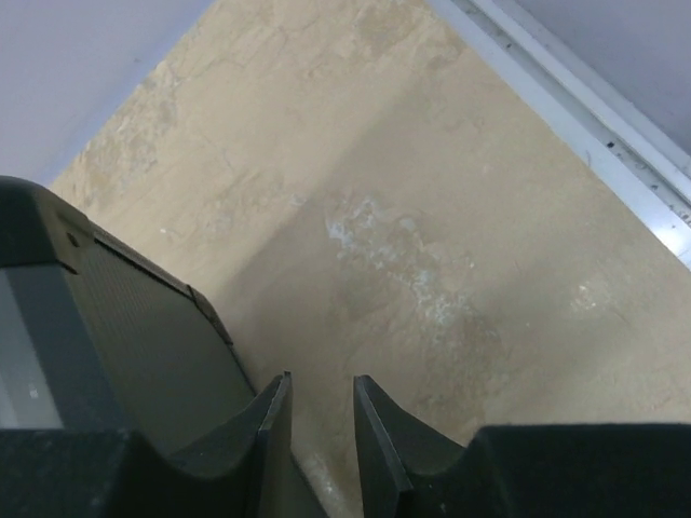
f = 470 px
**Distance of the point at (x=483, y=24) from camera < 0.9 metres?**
Yes

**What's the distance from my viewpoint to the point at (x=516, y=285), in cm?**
Roughly 30.1 centimetres.

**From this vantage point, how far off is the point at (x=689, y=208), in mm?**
Approximately 288 millimetres.

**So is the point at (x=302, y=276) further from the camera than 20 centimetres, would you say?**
Yes

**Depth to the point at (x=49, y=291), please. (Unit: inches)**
It's 5.1 inches away.

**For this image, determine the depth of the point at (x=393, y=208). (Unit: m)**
Looks like 0.337 metres.

